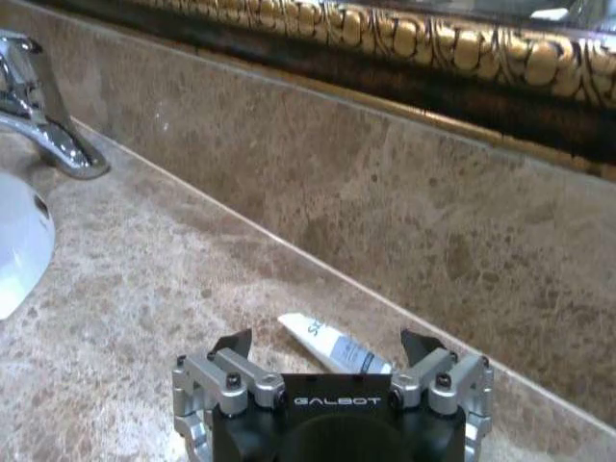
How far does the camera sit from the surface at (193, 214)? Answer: 14.4 inches
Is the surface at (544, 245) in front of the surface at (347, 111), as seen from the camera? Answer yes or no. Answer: Yes
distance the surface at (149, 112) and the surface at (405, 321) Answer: 14.7 inches
